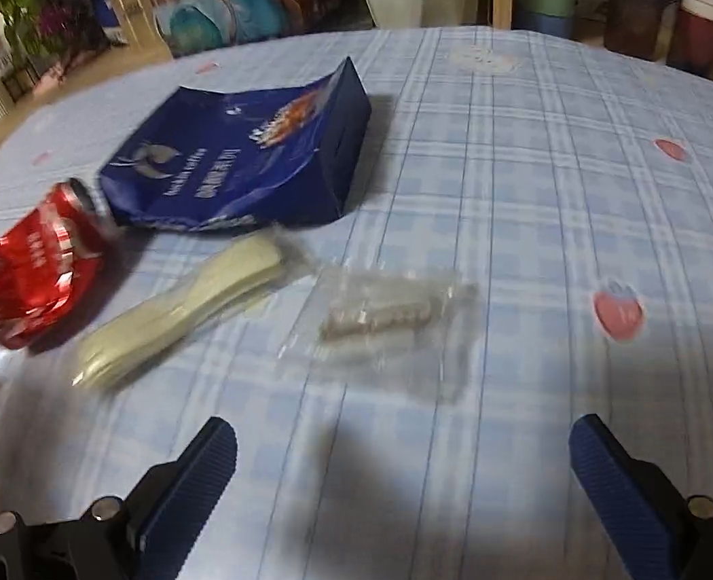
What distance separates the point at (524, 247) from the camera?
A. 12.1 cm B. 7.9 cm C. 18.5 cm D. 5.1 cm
C
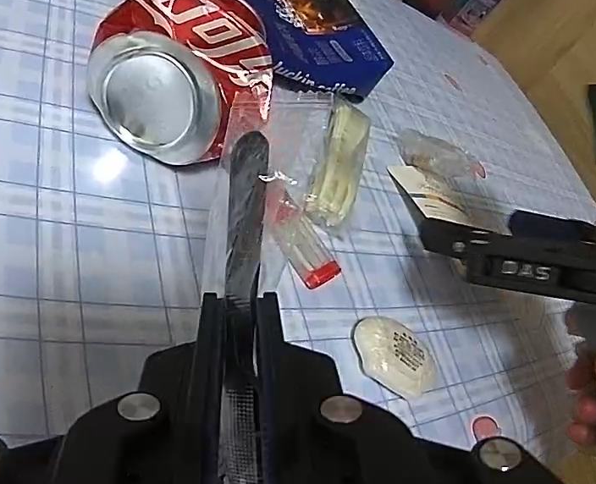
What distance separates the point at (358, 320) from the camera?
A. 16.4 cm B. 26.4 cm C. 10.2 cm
B
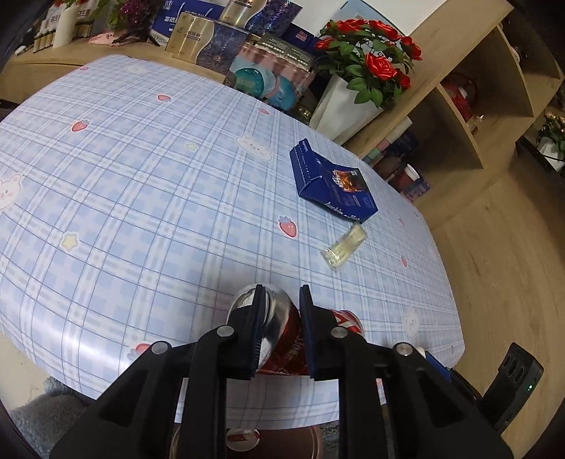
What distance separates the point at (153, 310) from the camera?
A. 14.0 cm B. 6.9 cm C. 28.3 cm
A
